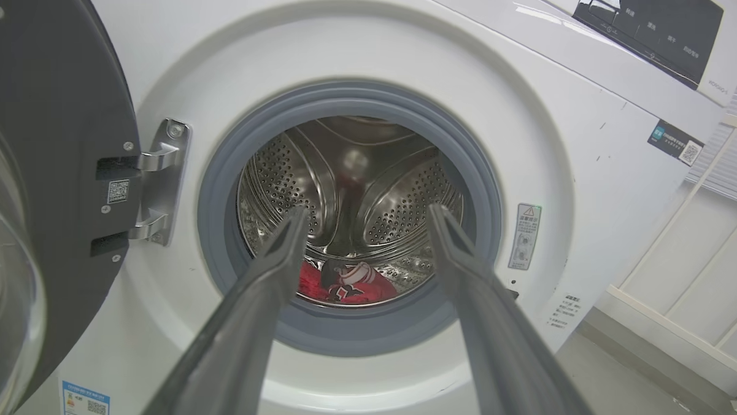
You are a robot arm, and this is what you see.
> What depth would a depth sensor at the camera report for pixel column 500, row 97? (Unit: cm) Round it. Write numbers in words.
twenty-nine centimetres
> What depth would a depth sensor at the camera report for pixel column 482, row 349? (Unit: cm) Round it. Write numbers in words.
seven centimetres
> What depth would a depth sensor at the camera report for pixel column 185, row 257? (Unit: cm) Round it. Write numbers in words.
thirty-five centimetres
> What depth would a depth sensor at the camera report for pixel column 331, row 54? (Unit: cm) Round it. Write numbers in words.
twenty-seven centimetres
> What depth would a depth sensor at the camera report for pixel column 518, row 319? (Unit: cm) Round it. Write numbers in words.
six centimetres
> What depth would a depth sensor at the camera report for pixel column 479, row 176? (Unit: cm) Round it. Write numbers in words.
thirty-two centimetres
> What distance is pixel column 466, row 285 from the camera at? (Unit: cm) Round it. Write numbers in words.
eight centimetres
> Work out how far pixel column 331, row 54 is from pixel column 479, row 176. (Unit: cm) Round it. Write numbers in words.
nineteen centimetres
